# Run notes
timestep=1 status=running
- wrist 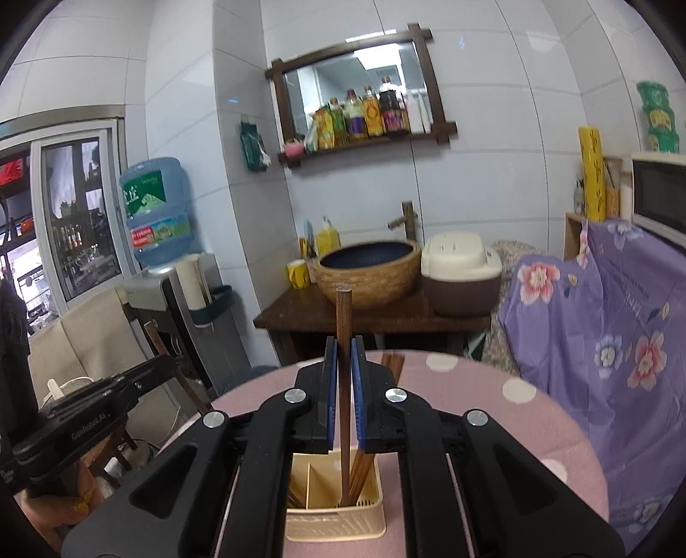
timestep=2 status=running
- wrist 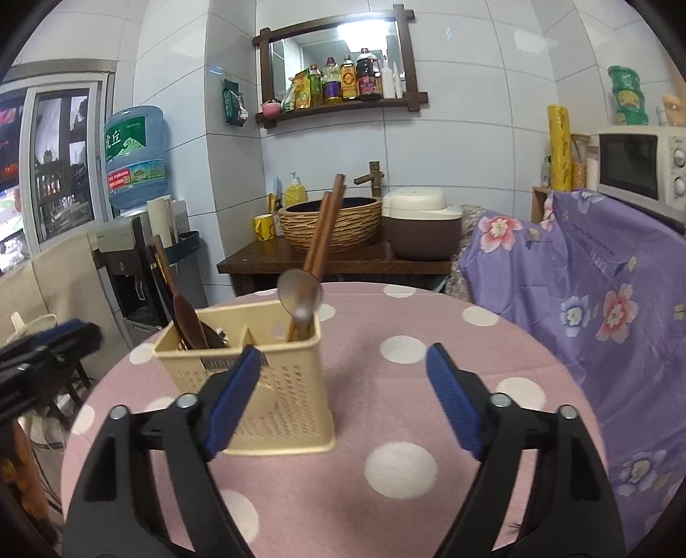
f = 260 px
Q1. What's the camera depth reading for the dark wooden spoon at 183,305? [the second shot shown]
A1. That's 213 millimeters.

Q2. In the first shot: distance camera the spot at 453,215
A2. Close to 1015 millimeters.

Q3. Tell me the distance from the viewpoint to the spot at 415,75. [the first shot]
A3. Approximately 838 millimeters.

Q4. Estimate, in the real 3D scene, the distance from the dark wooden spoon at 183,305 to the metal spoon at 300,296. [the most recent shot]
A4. 119 millimeters or so.

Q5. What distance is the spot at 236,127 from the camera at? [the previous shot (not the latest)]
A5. Maybe 829 millimeters.

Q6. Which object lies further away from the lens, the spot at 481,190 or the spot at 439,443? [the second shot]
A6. It's the spot at 481,190.

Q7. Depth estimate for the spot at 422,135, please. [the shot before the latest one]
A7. Roughly 863 millimeters.

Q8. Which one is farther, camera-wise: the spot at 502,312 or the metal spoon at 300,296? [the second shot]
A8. The spot at 502,312, it's more distant.

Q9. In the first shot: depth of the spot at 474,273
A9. Approximately 603 millimeters.

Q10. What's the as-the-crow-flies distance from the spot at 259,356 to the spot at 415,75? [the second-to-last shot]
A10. Straight line: 1387 millimeters.

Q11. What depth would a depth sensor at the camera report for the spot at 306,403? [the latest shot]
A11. Maybe 202 millimeters.

